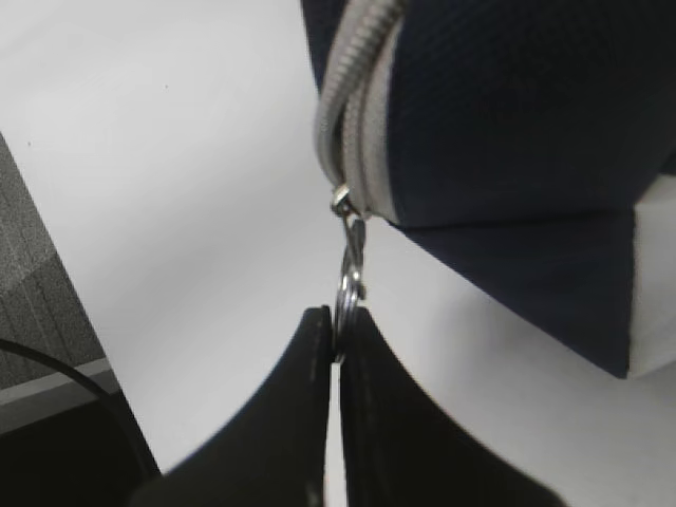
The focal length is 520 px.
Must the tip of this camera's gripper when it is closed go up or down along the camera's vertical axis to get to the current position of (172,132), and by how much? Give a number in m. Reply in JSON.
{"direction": "up", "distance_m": 0.082}

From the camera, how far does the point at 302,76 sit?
10.82 inches

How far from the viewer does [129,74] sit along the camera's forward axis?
30.7cm

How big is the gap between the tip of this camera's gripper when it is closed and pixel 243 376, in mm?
130

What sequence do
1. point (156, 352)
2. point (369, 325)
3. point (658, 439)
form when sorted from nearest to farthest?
point (369, 325)
point (658, 439)
point (156, 352)

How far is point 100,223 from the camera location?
0.924ft

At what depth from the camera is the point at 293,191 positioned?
0.842ft

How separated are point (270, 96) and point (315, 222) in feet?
0.253

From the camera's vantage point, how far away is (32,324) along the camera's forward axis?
1137mm

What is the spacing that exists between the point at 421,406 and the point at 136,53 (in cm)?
29.9

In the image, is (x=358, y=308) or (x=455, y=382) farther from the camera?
(x=455, y=382)

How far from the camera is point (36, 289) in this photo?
1.159 meters

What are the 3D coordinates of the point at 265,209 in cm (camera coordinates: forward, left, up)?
(25.8, 3.7, 1.2)

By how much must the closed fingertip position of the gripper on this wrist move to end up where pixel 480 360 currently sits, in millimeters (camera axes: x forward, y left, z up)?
(93, -59, -27)

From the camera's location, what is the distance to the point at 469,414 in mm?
209

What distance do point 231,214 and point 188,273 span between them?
1.41 inches

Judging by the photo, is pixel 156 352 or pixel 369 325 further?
pixel 156 352

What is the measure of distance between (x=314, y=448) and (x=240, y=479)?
0.44 inches

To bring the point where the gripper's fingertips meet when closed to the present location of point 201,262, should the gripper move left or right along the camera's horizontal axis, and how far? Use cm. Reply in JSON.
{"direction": "left", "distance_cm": 6.8}

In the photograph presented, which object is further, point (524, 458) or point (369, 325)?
point (524, 458)

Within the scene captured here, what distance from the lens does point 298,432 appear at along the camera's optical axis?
0.234 ft

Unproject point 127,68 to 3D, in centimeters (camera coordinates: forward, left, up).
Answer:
(30.9, 12.6, 9.9)

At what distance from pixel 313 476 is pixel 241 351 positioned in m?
0.187

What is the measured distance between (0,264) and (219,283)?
1198mm

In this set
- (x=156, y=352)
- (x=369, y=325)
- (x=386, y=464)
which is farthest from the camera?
(x=156, y=352)

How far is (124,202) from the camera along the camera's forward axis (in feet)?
0.924

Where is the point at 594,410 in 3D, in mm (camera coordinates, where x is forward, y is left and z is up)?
(199, -97, -67)
